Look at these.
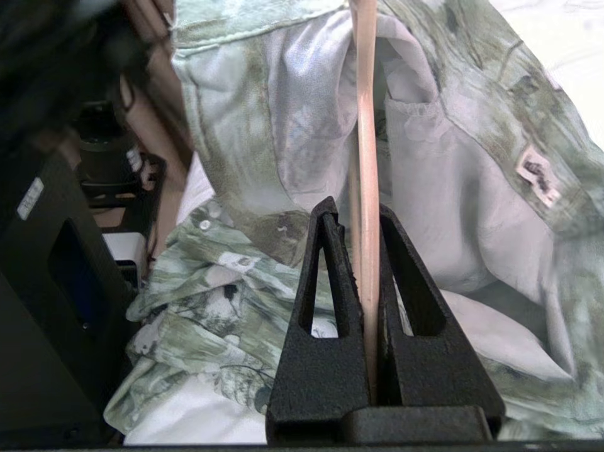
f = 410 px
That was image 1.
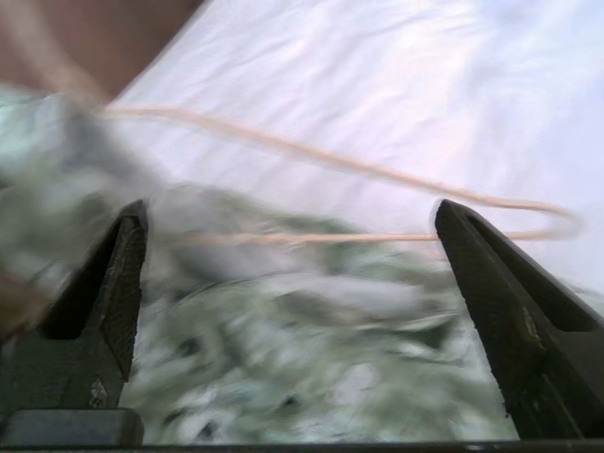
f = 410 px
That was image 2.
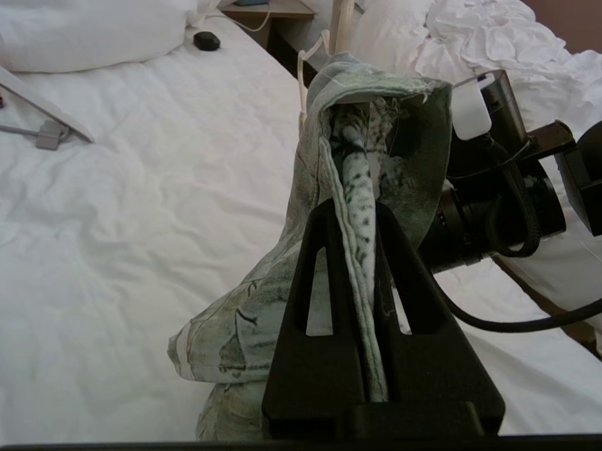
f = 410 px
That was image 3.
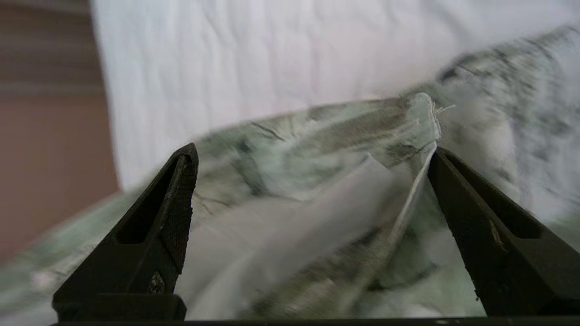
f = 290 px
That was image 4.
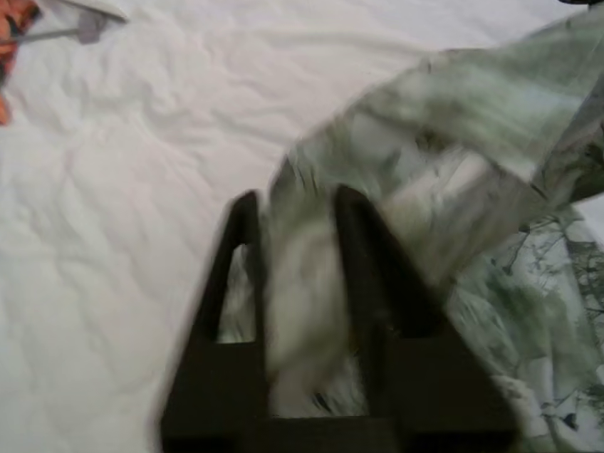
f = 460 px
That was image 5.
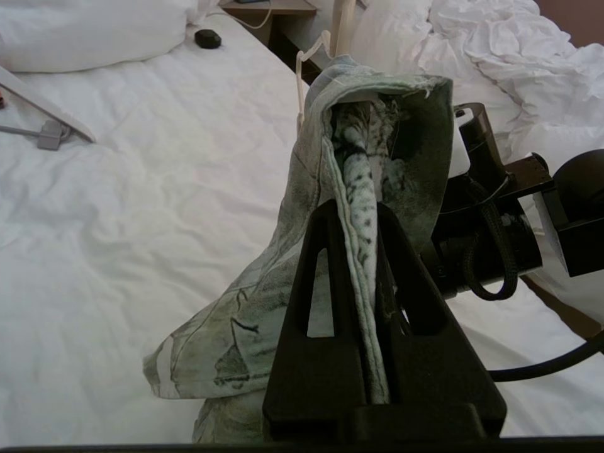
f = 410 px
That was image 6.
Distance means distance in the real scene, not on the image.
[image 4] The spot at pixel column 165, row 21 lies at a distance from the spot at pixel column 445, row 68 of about 419 mm.
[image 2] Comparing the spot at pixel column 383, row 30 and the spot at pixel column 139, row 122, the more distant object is the spot at pixel column 139, row 122.
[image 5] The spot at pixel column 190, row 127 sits 552 mm from the camera.
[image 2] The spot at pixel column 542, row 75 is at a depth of 438 mm.
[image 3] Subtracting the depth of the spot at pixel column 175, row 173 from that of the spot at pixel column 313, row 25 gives 877 mm.
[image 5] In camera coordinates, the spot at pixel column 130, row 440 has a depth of 377 mm.
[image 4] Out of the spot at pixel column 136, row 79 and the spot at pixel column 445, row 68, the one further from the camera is the spot at pixel column 136, row 79.
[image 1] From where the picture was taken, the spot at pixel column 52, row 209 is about 341 mm away.
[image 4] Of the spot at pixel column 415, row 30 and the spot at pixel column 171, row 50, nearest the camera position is the spot at pixel column 415, row 30.
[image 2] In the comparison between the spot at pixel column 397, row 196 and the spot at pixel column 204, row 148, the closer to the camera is the spot at pixel column 397, row 196.
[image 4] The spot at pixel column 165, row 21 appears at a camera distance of 440 mm.
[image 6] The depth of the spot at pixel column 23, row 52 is 698 mm.
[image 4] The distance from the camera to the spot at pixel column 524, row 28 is 159 mm.
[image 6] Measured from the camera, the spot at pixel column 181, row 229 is 563 mm away.
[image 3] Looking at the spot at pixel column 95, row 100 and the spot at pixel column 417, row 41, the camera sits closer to the spot at pixel column 95, row 100.
